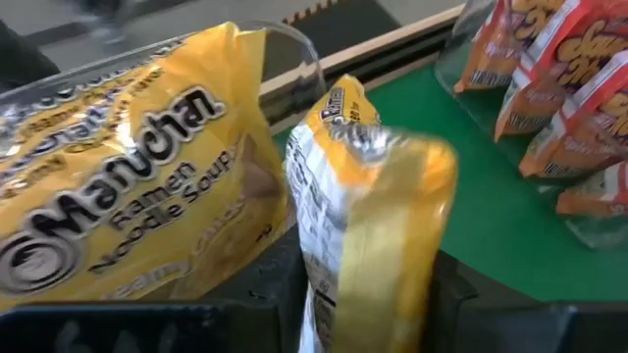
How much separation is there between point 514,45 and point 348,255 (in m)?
0.28

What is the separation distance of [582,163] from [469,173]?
0.285 ft

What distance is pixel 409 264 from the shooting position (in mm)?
67

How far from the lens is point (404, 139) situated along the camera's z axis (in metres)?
0.07

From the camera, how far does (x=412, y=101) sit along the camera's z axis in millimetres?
300

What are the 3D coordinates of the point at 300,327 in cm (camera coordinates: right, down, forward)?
(-0.4, 4.0, 8.4)

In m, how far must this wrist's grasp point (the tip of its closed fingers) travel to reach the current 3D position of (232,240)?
0.07

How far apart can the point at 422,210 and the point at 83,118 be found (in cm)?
11.9

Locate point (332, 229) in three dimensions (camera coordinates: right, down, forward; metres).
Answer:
(0.003, 0.011, 0.069)

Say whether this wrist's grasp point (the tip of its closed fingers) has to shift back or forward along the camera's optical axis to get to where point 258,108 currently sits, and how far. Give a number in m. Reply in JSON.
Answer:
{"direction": "forward", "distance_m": 0.035}

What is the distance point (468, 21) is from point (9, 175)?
32.0 centimetres

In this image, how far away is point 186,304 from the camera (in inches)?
1.40

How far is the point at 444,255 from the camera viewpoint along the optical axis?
7.9 cm

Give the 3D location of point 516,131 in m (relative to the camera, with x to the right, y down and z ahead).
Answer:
(0.183, -0.044, 0.289)

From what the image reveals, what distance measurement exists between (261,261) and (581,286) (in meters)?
0.30

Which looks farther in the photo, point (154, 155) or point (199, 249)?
point (199, 249)

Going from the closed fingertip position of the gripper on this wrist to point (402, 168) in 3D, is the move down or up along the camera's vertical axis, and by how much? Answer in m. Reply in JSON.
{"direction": "up", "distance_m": 0.021}

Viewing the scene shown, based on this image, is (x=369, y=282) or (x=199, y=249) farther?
(x=199, y=249)

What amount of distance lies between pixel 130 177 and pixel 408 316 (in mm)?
101

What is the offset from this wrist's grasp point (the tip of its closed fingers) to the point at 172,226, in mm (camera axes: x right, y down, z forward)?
(-67, -1, 15)

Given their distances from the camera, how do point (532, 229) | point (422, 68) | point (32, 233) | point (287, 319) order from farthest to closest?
point (422, 68) > point (532, 229) > point (32, 233) > point (287, 319)

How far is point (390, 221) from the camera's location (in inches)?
2.58

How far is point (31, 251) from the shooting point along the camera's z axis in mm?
99

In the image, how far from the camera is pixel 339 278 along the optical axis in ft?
0.23

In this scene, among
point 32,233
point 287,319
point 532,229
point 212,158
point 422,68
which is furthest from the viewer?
point 422,68

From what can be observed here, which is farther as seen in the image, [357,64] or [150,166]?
[357,64]

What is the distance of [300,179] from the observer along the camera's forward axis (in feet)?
0.26
